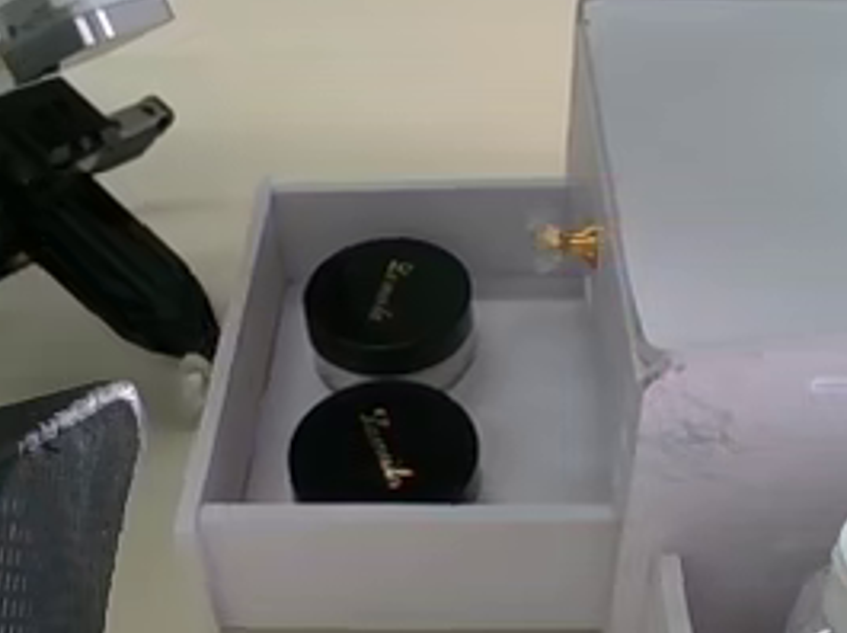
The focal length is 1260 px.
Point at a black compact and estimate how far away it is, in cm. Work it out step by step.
Pixel: (391, 439)
Edges: (292, 442), (477, 442)
Span in pixels = 477 - 292 = 185 px
Actual span ≈ 5.2 cm
Depth = focal length × actual span / span in pixels = 1260 × 5.2 / 185 = 35.4 cm
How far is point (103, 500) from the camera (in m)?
0.089
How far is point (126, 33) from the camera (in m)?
0.350
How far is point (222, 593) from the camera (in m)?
0.332
